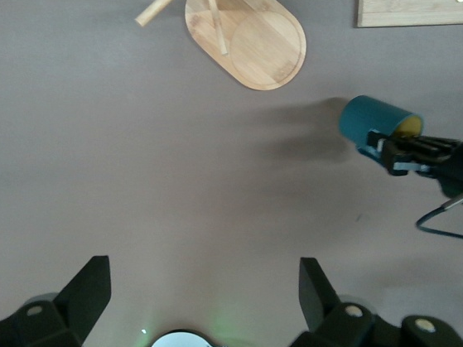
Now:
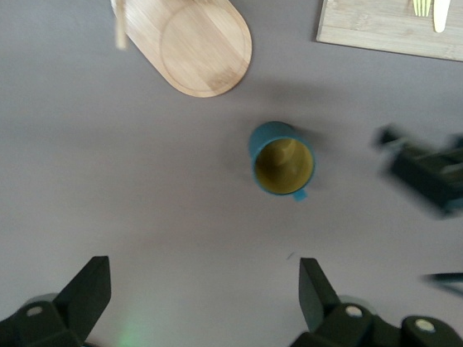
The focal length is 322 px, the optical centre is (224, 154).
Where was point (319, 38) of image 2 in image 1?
[360, 24]
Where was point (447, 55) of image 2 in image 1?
out of view
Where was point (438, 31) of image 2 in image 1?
[460, 0]
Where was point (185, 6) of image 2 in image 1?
[246, 16]
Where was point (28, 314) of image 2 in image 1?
on the gripper
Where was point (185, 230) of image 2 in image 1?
[265, 209]
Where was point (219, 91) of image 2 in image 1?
[283, 82]
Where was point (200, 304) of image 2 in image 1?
[285, 276]
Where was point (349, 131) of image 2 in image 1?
[395, 98]
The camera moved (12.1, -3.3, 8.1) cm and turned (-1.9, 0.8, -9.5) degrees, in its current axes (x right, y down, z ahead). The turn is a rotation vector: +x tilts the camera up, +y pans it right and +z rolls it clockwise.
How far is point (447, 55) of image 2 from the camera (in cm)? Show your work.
In image 1: out of view, so can't triangulate
Depth by eye: about 45.2 cm
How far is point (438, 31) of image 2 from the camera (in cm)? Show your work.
In image 1: (460, 0)
Lens distortion: small
Corrected for the turn = (460, 0) rotated by (1.9, -0.8, 9.5) degrees = (480, 30)
Shift in x = 480 - 438 = 42 px
Pixels from centre = 480 - 224 = 256 px
Depth = (focal length * move right - pixels from centre * move ahead) / shift = (322 * 12.1 - 256 * 8.1) / 42 = (3896.2 - 2073.6) / 42 = 1822.6 / 42 = 43.4 cm
